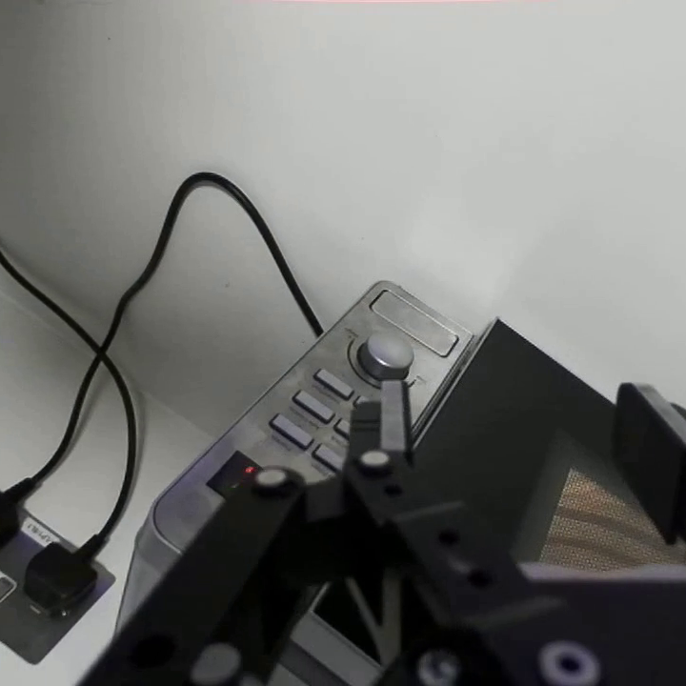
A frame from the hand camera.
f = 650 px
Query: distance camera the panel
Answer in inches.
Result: The panel appears at a camera distance of 13.7 inches.
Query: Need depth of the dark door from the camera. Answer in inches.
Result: The distance from the camera to the dark door is 14.6 inches.
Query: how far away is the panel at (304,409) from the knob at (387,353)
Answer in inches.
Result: distance from the knob to the panel is roughly 2.6 inches
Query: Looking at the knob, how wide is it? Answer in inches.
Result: To grasp the knob, the gripper must open about 1.3 inches.
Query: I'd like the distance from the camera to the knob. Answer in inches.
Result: From the lens, the knob is about 15.2 inches away.
